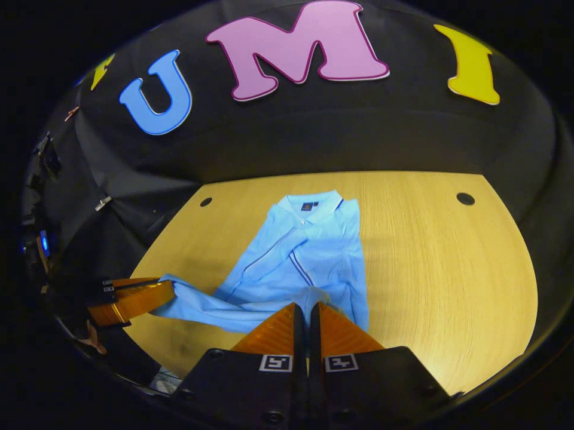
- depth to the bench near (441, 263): 25.4 cm
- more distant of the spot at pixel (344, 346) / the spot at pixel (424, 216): the spot at pixel (424, 216)
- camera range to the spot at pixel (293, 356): 6.8 cm
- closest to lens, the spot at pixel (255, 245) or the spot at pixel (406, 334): the spot at pixel (406, 334)
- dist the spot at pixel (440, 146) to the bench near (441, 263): 36.3 cm
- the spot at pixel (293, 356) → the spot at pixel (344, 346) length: 2.7 cm
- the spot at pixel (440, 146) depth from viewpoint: 36.5 cm
